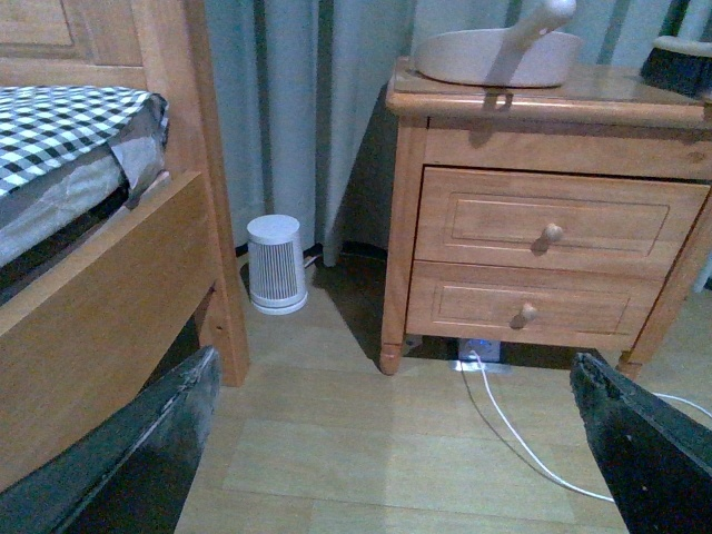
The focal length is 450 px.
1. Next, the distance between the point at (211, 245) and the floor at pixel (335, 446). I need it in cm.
About 35.6 centimeters.
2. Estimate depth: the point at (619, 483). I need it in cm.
About 8.3 centimeters.
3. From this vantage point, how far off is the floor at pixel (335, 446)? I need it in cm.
About 68.3 centimeters.
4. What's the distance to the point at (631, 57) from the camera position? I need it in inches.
About 30.2 inches.
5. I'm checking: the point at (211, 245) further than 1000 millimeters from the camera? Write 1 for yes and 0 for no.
0
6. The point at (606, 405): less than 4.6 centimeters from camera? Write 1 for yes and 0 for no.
0
